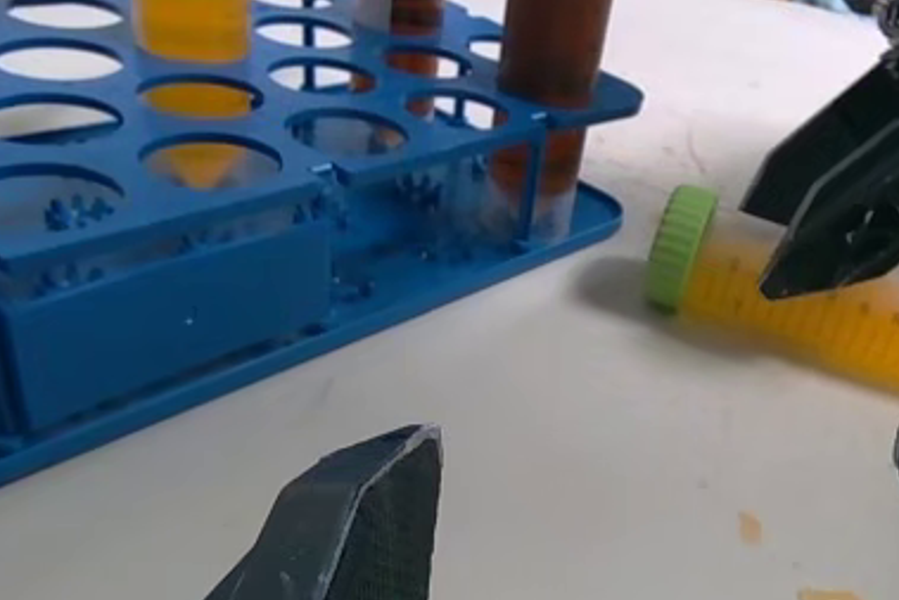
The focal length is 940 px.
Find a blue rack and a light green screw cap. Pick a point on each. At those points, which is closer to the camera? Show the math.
Blue rack: pixel (39, 295), depth ≈ 16.2 cm
Light green screw cap: pixel (691, 205), depth ≈ 25.4 cm
Depths: 16.2 < 25.4
Closer: blue rack
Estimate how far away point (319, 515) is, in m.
0.075
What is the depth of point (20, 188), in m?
0.176
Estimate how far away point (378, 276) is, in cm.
24.7
